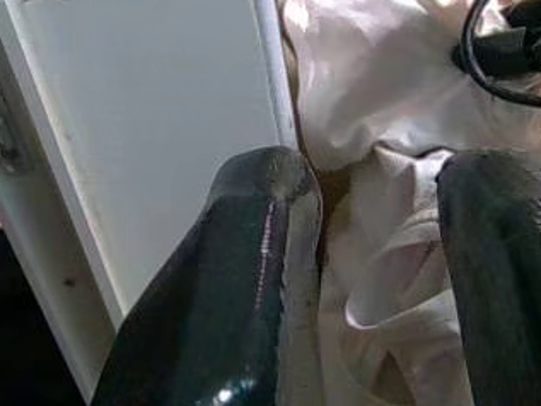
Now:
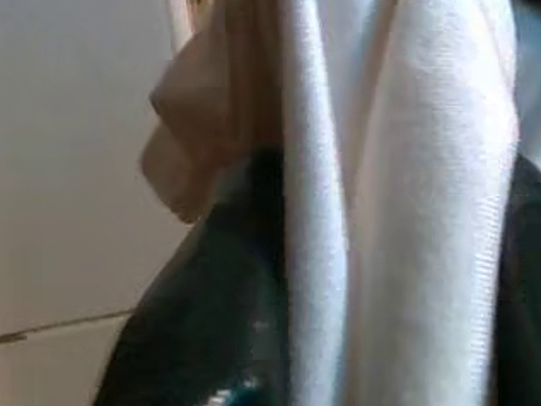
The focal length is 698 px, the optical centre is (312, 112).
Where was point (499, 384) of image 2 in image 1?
on the gripper
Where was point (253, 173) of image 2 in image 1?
on the gripper
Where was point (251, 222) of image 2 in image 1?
on the gripper
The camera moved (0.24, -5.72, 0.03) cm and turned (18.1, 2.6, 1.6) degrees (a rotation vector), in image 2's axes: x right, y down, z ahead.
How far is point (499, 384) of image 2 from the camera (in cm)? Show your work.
Match in image 1: it moves with the camera, so can't triangulate
Estimated depth ≈ 5.9 cm
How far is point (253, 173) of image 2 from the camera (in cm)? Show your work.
Match in image 1: it moves with the camera, so can't triangulate
Estimated depth ≈ 7.4 cm
